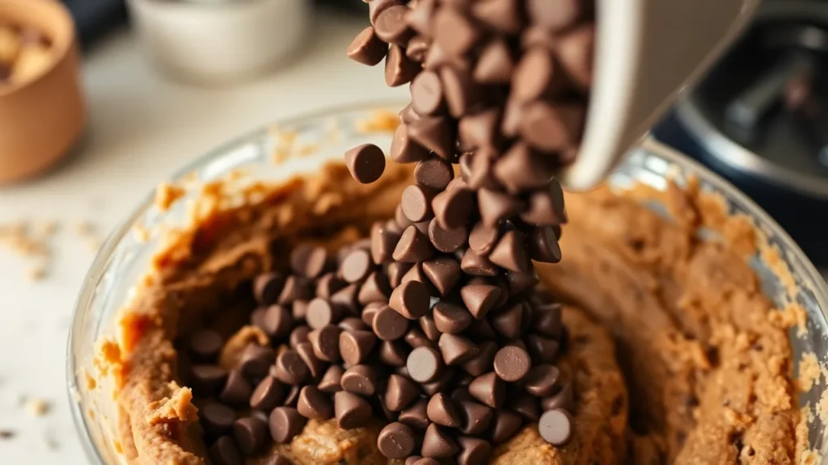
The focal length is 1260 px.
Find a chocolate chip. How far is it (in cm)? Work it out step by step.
Position in the image: (551, 126)
Endpoints: (519, 129), (583, 123)
Size in pixels = √((583 - 519)² + (129 - 123)²) = 64 px
Physical size ≈ 1.2 cm
Distance = focal length · physical size / size in pixels = 1260 · 1.2 / 64 = 23.6 cm
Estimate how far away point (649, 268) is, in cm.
33.9
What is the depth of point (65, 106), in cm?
39.3
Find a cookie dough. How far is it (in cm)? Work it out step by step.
Position in the image: (618, 317)
Endpoints: (126, 312), (787, 352)
Size in pixels = √((787 - 126)² + (352 - 312)²) = 662 px
Physical size ≈ 17.0 cm
Distance = focal length · physical size / size in pixels = 1260 · 17.0 / 662 = 32.4 cm
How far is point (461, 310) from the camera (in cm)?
29.2
